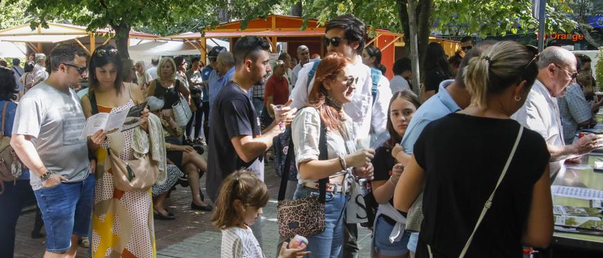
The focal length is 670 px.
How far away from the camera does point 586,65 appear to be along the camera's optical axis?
12.6 m

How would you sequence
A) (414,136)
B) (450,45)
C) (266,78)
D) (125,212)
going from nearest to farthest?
(414,136), (125,212), (266,78), (450,45)

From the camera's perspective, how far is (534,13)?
4921mm

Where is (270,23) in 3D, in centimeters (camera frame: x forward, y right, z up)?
(1639, -76, 259)

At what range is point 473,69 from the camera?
2.55 m

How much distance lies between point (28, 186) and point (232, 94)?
2.86 metres

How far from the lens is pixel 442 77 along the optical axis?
722 cm

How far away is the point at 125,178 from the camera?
16.2 ft

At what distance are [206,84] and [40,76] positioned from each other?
500 centimetres

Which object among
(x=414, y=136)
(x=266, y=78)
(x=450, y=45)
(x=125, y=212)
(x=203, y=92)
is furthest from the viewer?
(x=450, y=45)

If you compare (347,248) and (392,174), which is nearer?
(392,174)

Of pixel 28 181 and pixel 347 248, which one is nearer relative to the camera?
pixel 347 248

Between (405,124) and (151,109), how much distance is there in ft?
14.2

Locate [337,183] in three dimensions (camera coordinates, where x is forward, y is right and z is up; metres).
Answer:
(3.69, 0.20, -0.30)

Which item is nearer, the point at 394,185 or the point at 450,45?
the point at 394,185

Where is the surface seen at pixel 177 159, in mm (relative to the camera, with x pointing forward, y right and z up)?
(8151, -1527, -374)

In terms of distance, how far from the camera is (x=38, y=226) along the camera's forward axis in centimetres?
688

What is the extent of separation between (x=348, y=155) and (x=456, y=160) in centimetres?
102

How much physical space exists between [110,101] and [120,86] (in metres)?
0.15

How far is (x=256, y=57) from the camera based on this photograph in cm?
429

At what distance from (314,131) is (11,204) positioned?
133 inches

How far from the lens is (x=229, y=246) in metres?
3.60

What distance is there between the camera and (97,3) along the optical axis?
448 inches
